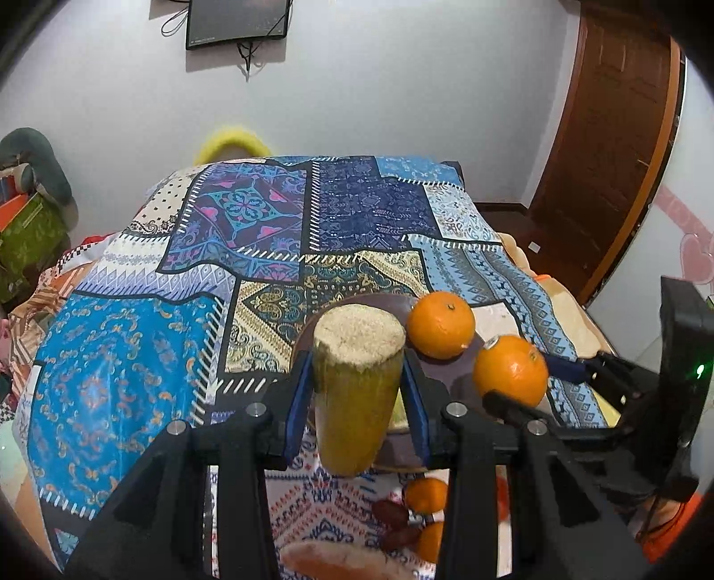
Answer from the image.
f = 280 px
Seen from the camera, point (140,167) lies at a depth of 83.5 centimetres.
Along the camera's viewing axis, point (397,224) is 40.9 centimetres out.
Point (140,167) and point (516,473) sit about 139.7 centimetres from each other.
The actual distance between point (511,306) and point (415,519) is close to 27.4 centimetres.
